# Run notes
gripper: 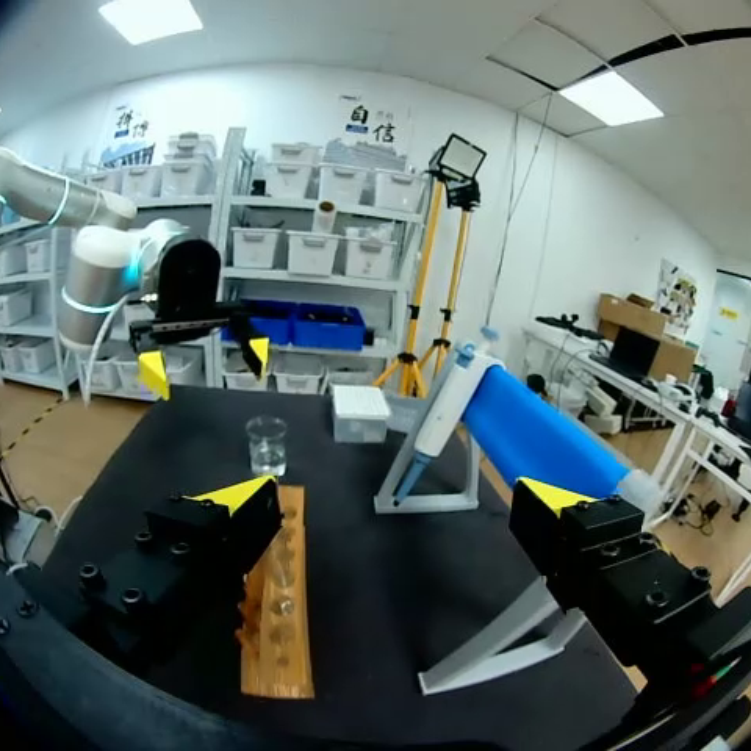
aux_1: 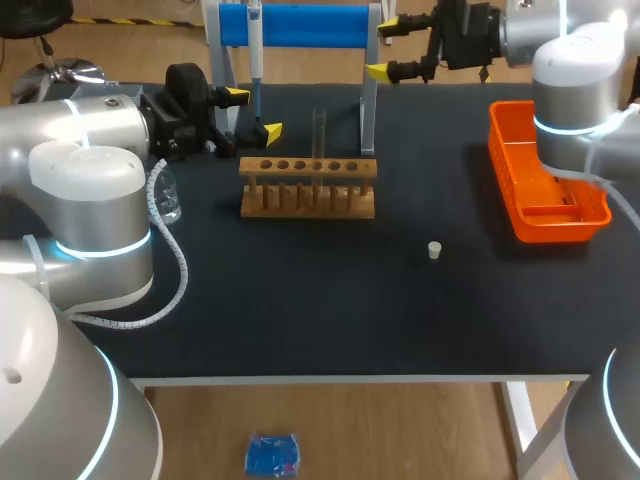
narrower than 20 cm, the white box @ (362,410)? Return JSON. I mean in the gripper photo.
{"value": true}
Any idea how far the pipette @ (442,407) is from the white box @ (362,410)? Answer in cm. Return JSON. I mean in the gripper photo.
{"value_cm": 32.1}
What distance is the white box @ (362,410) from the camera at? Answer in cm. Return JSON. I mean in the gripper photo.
{"value_cm": 62.3}
